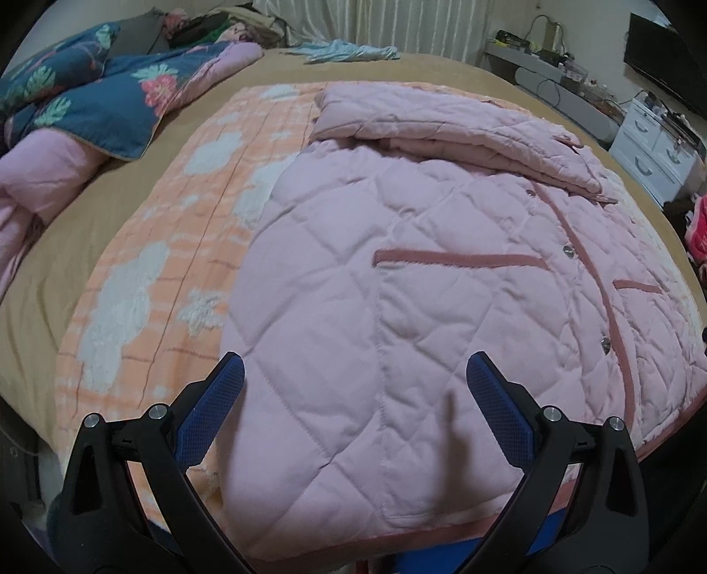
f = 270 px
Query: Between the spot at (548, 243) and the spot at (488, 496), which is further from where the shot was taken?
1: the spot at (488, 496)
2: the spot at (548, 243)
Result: 2
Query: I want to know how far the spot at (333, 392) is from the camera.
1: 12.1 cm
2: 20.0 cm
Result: 1
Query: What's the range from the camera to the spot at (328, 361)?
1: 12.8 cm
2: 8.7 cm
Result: 1
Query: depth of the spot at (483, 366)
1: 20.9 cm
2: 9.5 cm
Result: 2
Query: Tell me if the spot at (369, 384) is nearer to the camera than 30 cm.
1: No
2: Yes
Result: 2
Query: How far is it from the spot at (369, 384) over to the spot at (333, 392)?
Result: 1.9 cm
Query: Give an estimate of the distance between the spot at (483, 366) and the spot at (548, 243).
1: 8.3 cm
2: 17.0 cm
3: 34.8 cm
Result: 2
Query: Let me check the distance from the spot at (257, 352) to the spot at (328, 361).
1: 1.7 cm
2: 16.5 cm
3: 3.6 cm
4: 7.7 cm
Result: 3
